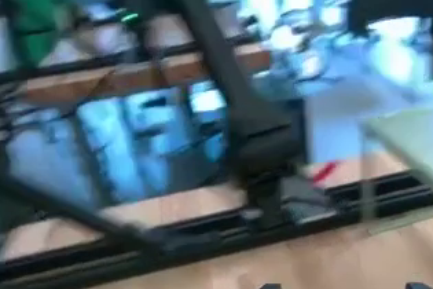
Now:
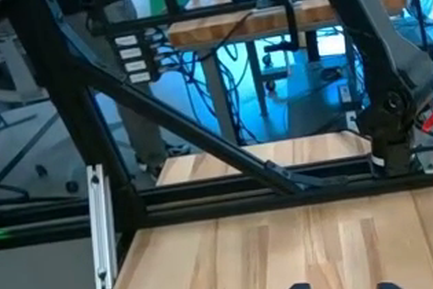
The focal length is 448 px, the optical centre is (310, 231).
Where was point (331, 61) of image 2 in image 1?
[209, 116]
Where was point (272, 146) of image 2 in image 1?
[139, 206]
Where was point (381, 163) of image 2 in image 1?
[256, 214]
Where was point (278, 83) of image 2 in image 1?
[155, 139]
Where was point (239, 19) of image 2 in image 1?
[102, 76]
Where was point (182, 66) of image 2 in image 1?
[40, 126]
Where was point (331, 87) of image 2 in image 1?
[212, 141]
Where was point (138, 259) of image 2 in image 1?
out of view
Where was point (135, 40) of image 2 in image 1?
out of view
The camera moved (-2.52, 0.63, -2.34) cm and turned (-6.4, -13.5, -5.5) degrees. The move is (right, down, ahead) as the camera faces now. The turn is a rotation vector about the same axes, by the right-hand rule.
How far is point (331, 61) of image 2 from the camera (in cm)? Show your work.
Same point in image 1: (209, 116)
Lens distortion: small
Without the rotation = (209, 116) rotated by (6.4, 13.5, 5.5) degrees = (328, 60)
Disparity in x = 328 - 331 = -3 px, too small to triangulate
Estimated depth ≈ 292.9 cm
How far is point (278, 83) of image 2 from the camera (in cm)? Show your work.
Same point in image 1: (155, 139)
Lens distortion: small
Without the rotation = (155, 139) rotated by (6.4, 13.5, 5.5) degrees = (275, 82)
Disparity in x = 275 - 278 = -3 px, too small to triangulate
Estimated depth ≈ 288.2 cm
